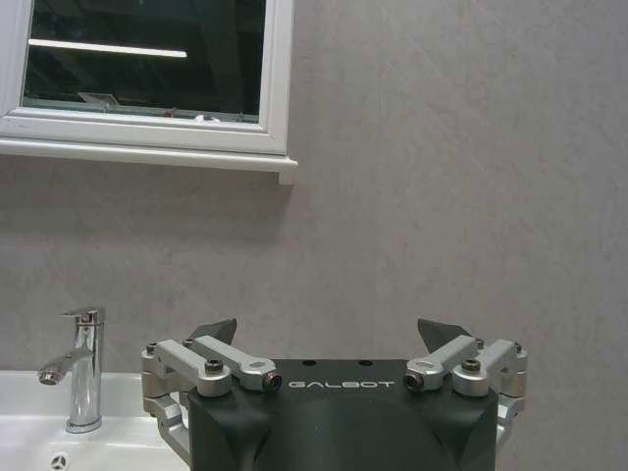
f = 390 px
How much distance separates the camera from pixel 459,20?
0.801 metres
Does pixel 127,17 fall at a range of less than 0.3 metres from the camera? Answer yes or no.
no
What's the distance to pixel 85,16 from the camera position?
0.643 metres
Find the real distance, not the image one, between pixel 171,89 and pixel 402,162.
0.448 metres
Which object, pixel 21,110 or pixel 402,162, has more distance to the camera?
pixel 402,162
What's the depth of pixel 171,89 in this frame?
0.646 metres
